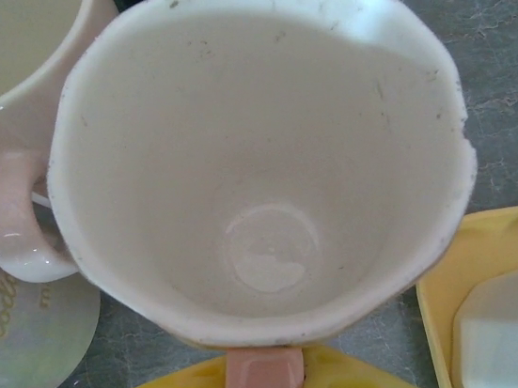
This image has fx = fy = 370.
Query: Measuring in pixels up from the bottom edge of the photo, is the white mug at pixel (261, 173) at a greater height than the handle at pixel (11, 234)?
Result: Yes.
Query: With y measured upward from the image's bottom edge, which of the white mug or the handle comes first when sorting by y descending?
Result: The white mug.
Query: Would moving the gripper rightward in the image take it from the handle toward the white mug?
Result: Yes.
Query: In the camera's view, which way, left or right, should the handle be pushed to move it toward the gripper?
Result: Right.
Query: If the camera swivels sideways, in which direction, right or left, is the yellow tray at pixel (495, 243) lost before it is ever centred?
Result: Left.
